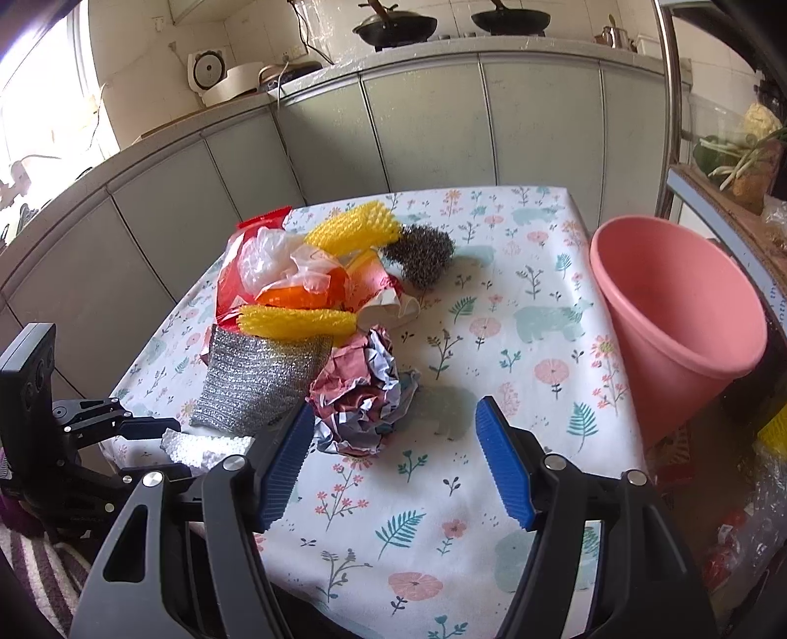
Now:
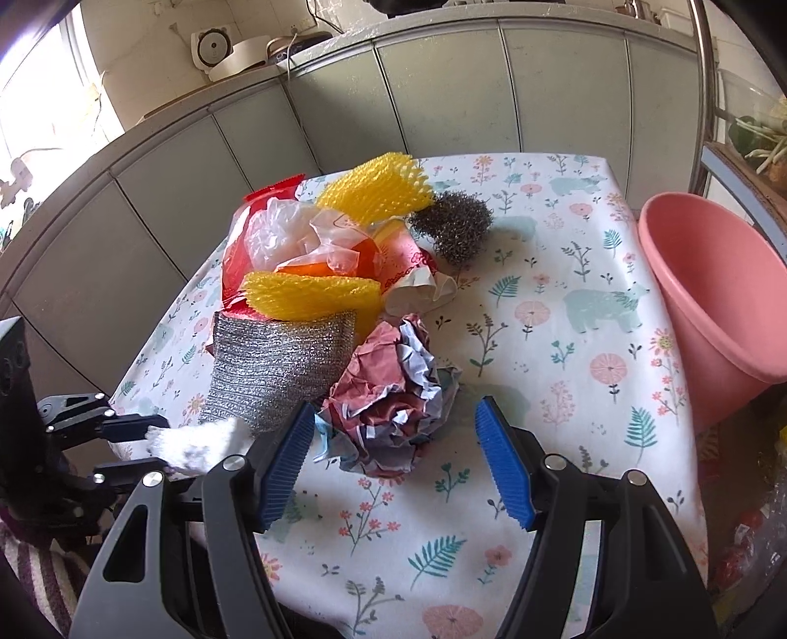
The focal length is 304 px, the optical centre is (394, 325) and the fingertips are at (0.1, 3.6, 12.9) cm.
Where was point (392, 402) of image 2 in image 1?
[360, 393]
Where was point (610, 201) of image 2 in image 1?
[565, 228]
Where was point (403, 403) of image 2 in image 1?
[368, 393]
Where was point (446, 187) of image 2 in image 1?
[417, 219]
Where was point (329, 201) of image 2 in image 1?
[311, 241]
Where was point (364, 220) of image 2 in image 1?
[339, 253]
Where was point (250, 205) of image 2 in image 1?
[243, 233]
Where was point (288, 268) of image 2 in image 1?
[272, 290]
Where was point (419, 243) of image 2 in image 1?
[389, 269]
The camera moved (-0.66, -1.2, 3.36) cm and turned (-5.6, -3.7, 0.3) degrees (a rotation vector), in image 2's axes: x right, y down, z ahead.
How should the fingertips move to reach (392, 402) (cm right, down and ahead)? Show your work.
Same point in image 1: (360, 393)
Lens distortion: small
Corrected for the turn = (360, 393) rotated by (5.6, 3.7, -0.3) degrees = (380, 362)
Disparity in y = 362 - 402 = -40 px
Pixels from centre = 362 - 325 = 37 px
Depth = (focal length * move down - pixels from centre * move ahead) / disparity = (304 * (-1.2) - 37 * 3.36) / (-40) = (-364.8 - 124.32) / (-40) = -489.12 / (-40) = 12.2 cm
Right of the camera = (x - centre x) * depth / focal length = (392 - 394) * 12.2 / 304 = -0.1 cm
Down from the camera = (y - centre y) * depth / focal length = (402 - 325) * 12.2 / 304 = 3.1 cm
Offset = (right, down, depth) - fingertips = (-0.1, 3.1, 12.2) - (0.1, 3.6, 12.9) = (-0.2, -0.5, -0.7) cm
Would the fingertips close on that exact spot? yes
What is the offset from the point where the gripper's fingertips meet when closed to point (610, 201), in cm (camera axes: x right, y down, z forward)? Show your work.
Same point in image 1: (565, 228)
Lens distortion: too large to triangulate
Depth by eye: about 21.3 cm
Right of the camera: about 20.2 cm
Down from the camera: about -11.6 cm
Offset = (right, down, depth) - fingertips = (20.2, -11.6, 21.3) - (0.1, 3.6, 12.9) = (20.1, -15.2, 8.4) cm
Would the fingertips close on that exact spot? no
